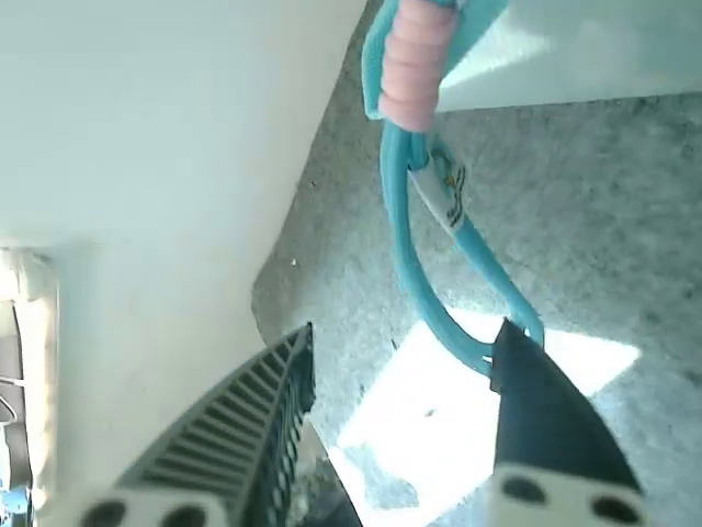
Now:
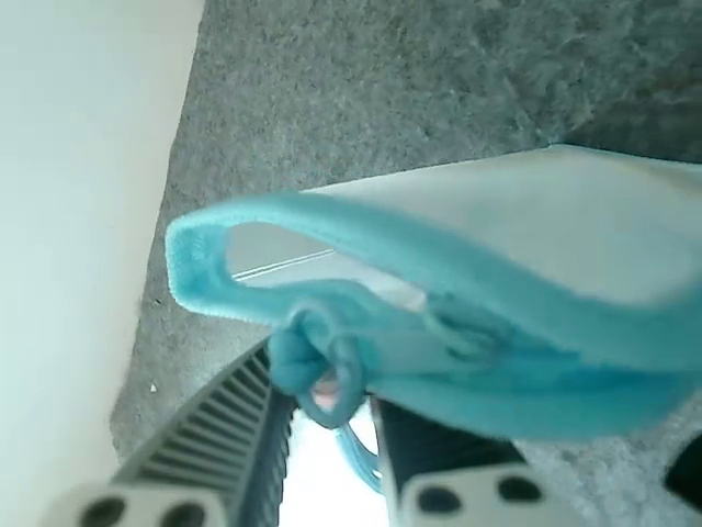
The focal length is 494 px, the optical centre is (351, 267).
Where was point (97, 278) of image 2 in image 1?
[286, 157]
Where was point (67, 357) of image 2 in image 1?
[247, 220]
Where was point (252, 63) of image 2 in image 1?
out of view
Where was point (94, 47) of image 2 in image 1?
out of view
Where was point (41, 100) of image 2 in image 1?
out of view
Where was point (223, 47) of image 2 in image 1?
out of view
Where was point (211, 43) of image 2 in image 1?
out of view
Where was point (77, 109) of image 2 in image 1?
out of view
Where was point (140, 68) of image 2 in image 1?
out of view
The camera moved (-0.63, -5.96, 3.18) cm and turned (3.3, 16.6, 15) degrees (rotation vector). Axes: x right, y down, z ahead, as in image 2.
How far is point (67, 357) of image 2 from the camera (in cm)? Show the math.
In image 1: (247, 220)
Lens distortion: small
With the camera's turn undone = (247, 220) rotated by (-3.3, -16.6, -15) degrees = (79, 297)
Parallax in y = 297 - 357 = -60 px
Pixels from centre = 297 - 267 = 30 px
Depth = (focal length · move down - pixels from centre · move ahead) / parallax = (494 · (-5.96) - 30 · 3.18) / (-60) = (-2944.24 - 95.4) / (-60) = -3039.64 / (-60) = 50.7 cm
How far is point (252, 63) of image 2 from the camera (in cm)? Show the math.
In image 1: out of view, so can't triangulate
Estimated depth ≈ 35.4 cm
